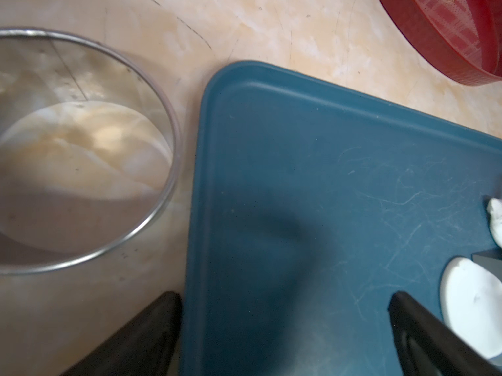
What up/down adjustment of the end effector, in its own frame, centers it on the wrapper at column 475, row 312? Down 6.6 centimeters
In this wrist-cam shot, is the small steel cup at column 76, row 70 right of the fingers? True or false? False
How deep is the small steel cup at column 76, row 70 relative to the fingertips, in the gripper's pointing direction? 2.8 centimeters
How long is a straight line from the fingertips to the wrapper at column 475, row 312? 16.2 centimeters
